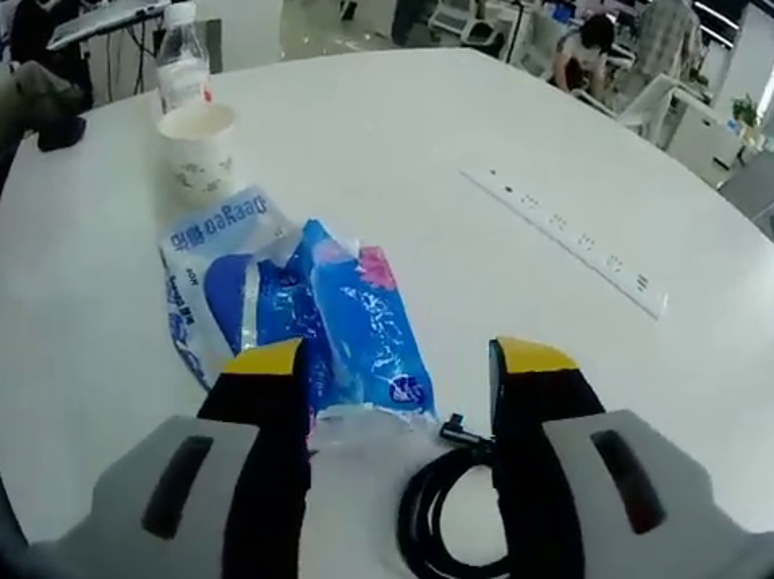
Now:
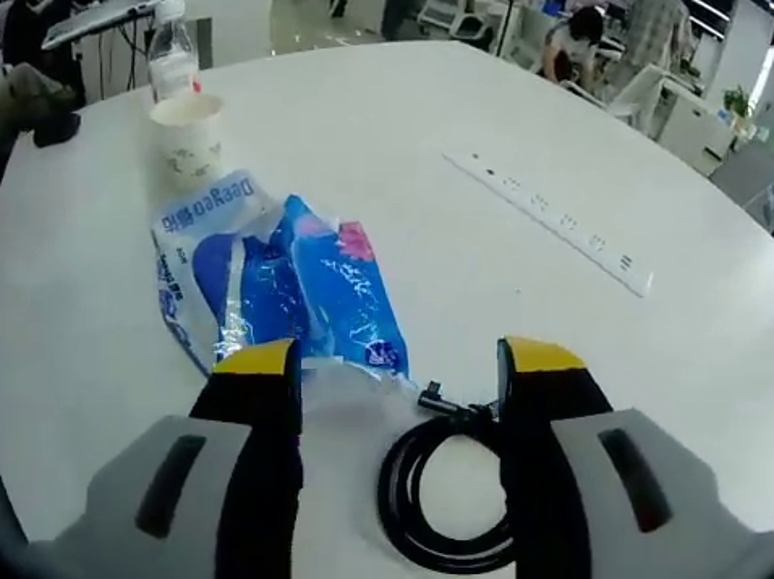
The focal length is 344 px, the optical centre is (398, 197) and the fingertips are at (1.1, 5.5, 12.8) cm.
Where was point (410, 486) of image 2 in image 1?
[431, 518]
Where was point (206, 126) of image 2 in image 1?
[216, 141]
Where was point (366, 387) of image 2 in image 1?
[393, 428]
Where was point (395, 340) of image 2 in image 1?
[420, 375]
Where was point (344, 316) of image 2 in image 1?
[366, 348]
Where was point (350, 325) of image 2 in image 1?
[372, 359]
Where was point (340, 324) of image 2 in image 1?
[362, 357]
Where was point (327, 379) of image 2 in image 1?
[355, 424]
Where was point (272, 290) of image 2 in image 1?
[291, 320]
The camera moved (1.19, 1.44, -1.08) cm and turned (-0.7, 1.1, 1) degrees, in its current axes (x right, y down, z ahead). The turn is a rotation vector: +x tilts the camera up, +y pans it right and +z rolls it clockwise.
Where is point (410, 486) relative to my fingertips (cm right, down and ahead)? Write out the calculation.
In image 1: (431, 518)
Lens distortion: too large to triangulate
Depth by eye ≈ 13.5 cm
Right of the camera ≈ 0.7 cm
Down from the camera ≈ 15.6 cm
Offset = (right, down, depth) - fingertips = (0.7, 15.6, 13.5) - (1.1, 5.5, 12.8) = (-0.4, 10.1, 0.7) cm
Between the fingers? no
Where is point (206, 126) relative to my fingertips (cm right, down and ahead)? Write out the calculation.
In image 1: (216, 141)
Lens distortion: too large to triangulate
Depth by eye ≈ 25.7 cm
Right of the camera ≈ -16.4 cm
Down from the camera ≈ -6.1 cm
Offset = (right, down, depth) - fingertips = (-16.4, -6.1, 25.7) - (1.1, 5.5, 12.8) = (-17.5, -11.6, 12.9) cm
Between the fingers? no
